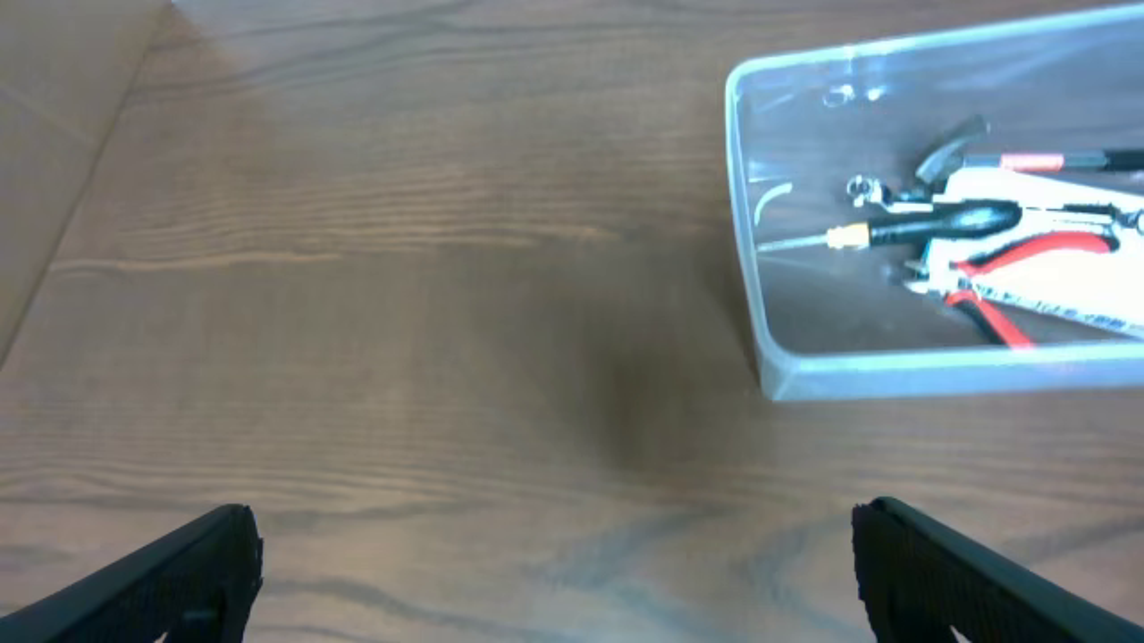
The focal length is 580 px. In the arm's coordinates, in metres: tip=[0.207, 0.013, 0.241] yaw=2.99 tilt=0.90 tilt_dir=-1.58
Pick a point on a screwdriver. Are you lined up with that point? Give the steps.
Screwdriver: at (971, 220)
Spot straight below the gripper: (654, 569)
Gap right in the picture ≈ 0.190 m
Gap up in the picture ≈ 0.180 m
Picture right, in the arm's axes = (cos(yaw), sin(yaw)) = (cos(2.99), sin(2.99)) = (-0.989, 0.151)
Picture up, in the arm's axes = (-sin(yaw), cos(yaw)) = (-0.151, -0.989)
Move = gap right × picture right + gap up × picture up = 0.190 × (-0.989, 0.151) + 0.180 × (-0.151, -0.989) = (-0.215, -0.149) m
New position = tip + move = (0.207, 0.013) + (-0.215, -0.149) = (-0.008, -0.136) m
Distance to move = √((-0.215)² + (-0.149)²) = 0.262 m
Lined up (within 0.02 m)? 0.262 ≥ 0.02, so no
